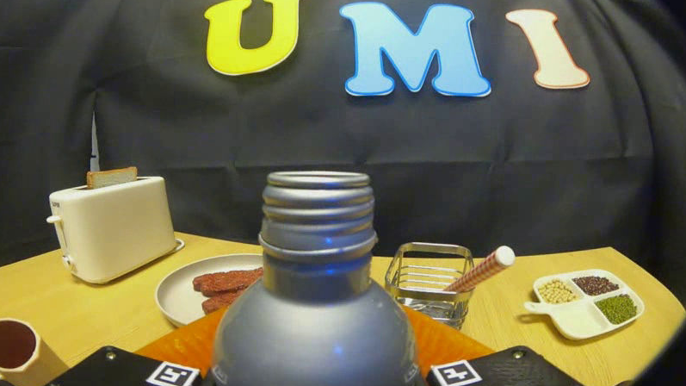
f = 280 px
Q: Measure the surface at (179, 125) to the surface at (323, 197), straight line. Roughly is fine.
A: ~766 mm
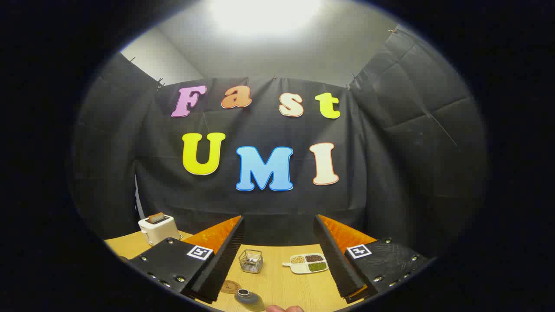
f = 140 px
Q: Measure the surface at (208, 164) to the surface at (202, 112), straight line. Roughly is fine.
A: ~447 mm
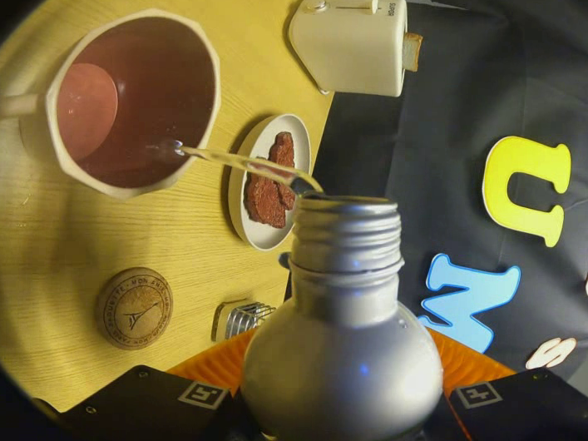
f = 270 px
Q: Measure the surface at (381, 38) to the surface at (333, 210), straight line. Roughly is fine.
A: ~352 mm
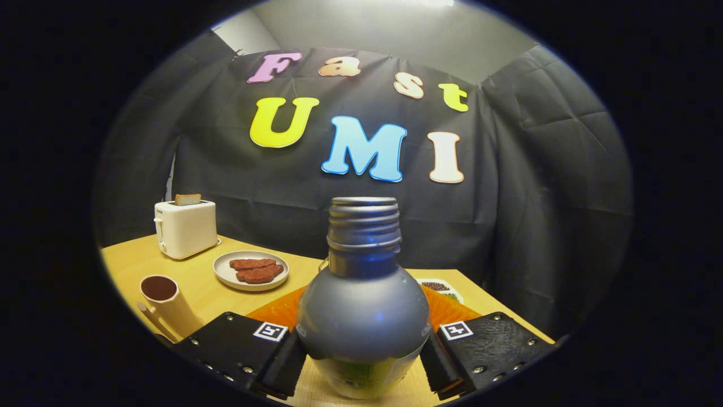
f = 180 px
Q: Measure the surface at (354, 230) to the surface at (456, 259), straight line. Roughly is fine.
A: ~785 mm
